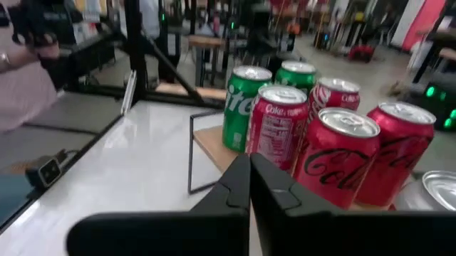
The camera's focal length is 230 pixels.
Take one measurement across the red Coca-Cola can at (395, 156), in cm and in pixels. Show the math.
Real size ~ 12.3 cm
Edges: (389, 204), (403, 103)
Size in pixels = sqrt((403 - 389)**2 + (204 - 103)**2) = 102 px
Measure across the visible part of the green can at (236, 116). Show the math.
Real size ~ 12.7 cm
Edges: (225, 145), (255, 67)
Size in pixels = sqrt((255 - 225)**2 + (145 - 67)**2) = 84 px
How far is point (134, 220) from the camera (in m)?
0.036
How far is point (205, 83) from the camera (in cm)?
276.6
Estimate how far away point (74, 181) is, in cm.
47.4
